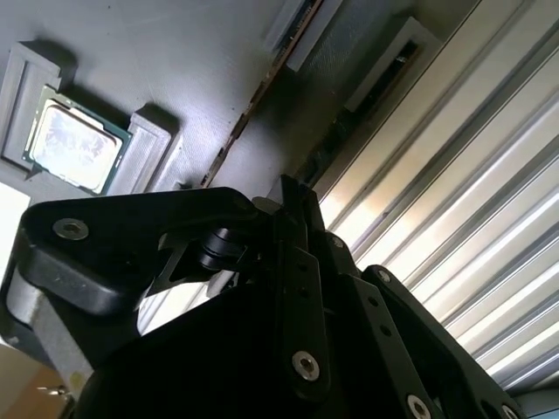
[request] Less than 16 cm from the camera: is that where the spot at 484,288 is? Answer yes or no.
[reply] no
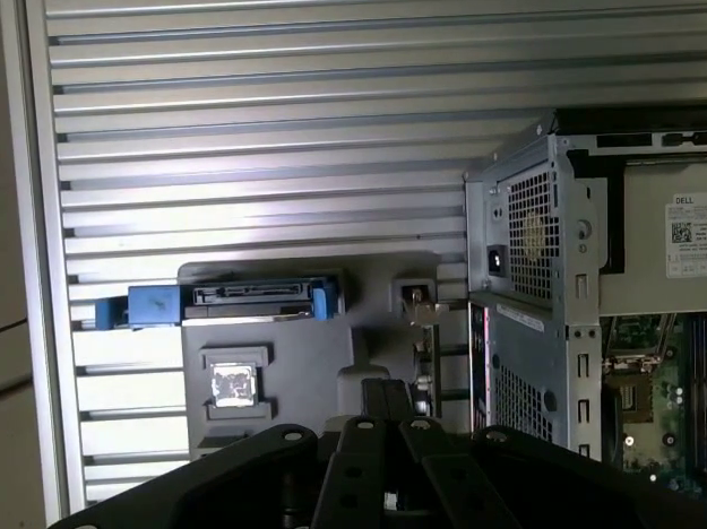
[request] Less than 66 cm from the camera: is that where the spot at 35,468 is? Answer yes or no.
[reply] no
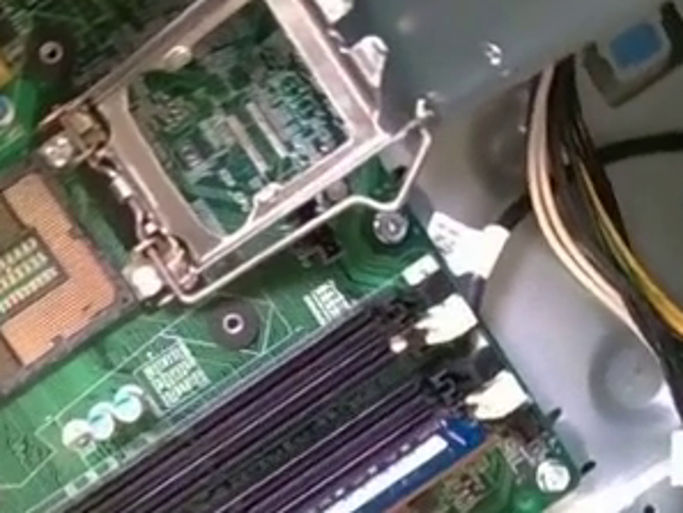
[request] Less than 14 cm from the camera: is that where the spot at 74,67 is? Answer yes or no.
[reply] no
